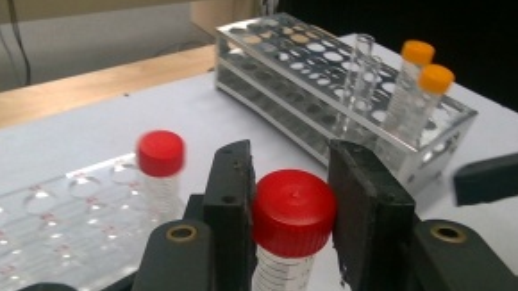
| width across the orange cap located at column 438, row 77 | 0.018 m. |
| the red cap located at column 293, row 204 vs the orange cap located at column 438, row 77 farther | The orange cap. |
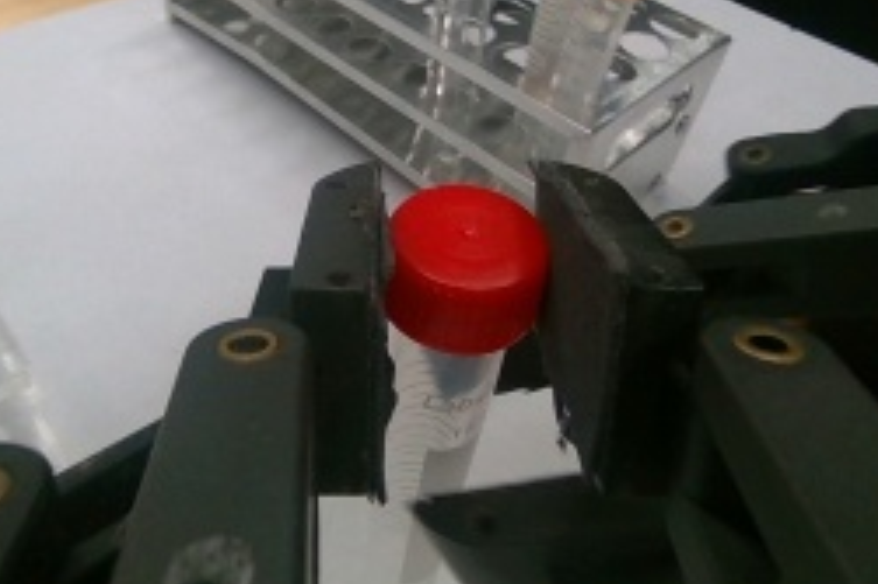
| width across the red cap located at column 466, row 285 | 0.018 m. |
